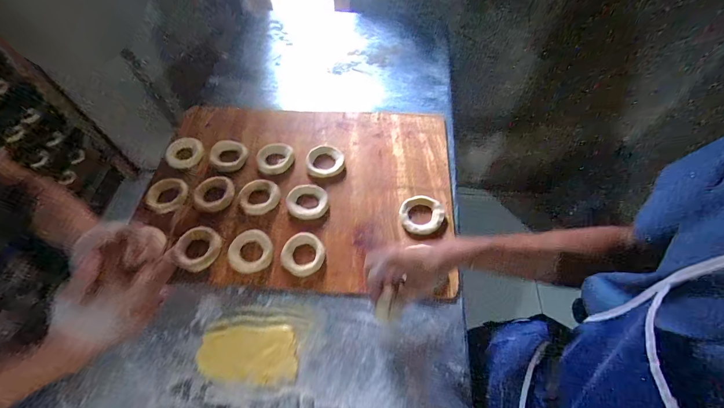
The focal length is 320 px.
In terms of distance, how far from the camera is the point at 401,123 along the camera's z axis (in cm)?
73.8

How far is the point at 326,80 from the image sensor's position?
893mm

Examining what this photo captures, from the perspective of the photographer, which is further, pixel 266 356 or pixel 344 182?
pixel 344 182

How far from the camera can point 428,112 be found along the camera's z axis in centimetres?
76.2

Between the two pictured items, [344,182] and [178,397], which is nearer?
[178,397]

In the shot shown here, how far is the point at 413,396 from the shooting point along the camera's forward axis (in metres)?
0.46

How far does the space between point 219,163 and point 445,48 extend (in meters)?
0.67

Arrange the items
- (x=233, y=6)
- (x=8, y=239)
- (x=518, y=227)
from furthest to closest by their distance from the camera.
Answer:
(x=233, y=6) > (x=518, y=227) > (x=8, y=239)

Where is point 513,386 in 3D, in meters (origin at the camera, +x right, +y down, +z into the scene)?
(0.219, 0.264, 0.470)

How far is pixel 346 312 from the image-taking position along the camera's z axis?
20.58 inches

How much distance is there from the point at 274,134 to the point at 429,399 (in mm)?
568

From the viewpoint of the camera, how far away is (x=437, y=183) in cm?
65.6

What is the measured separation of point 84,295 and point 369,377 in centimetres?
37.2

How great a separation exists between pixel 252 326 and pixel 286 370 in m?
0.09

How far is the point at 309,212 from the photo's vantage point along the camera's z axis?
2.018 ft

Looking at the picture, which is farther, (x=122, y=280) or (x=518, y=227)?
(x=518, y=227)

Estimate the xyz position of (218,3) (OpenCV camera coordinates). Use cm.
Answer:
(-37.2, -51.8, 84.0)

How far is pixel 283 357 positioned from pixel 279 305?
83 millimetres

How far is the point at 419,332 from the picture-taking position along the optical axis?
1.649 ft

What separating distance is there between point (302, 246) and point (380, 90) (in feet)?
1.62

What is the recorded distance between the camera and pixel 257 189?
2.078 ft

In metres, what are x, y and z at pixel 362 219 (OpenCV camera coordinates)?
(0.002, 0.029, 0.599)

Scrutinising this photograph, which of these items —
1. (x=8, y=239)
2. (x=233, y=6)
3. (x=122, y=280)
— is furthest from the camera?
(x=233, y=6)
